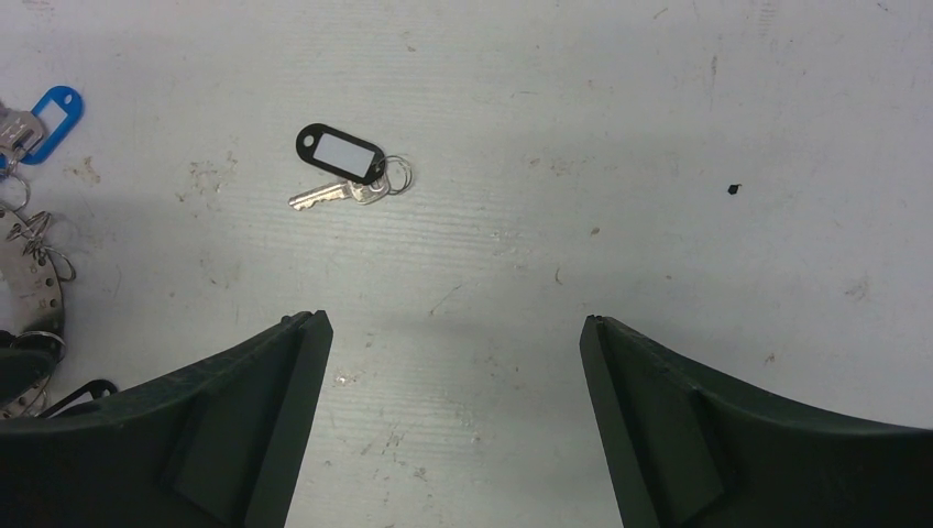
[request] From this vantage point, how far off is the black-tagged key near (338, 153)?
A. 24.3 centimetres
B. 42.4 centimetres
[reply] A
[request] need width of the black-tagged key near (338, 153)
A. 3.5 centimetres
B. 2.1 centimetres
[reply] B
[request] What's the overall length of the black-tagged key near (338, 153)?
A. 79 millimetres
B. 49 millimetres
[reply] B
